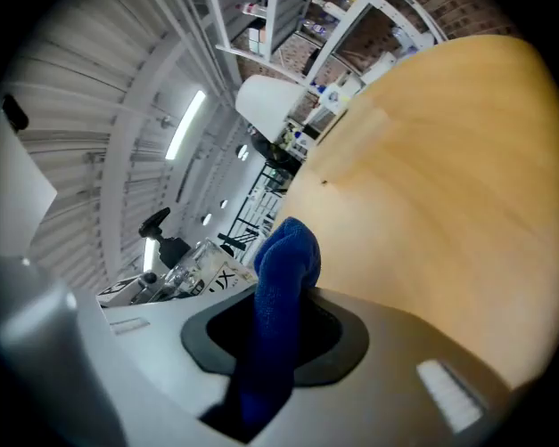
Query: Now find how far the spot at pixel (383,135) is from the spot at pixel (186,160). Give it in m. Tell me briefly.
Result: That's roughly 3.733 m.
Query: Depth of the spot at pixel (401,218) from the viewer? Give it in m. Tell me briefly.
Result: Around 0.141 m.
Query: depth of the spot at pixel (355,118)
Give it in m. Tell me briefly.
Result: Maybe 0.223 m.
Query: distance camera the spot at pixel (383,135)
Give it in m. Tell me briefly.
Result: Close to 0.216 m.
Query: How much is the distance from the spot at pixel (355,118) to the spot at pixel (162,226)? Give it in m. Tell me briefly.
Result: That's roughly 4.634 m.
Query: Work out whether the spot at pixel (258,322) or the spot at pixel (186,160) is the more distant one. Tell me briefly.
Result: The spot at pixel (186,160) is further.
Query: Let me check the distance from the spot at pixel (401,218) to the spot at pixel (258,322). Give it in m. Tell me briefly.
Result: Looks like 0.197 m.
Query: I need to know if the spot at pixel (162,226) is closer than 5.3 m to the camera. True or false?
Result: true
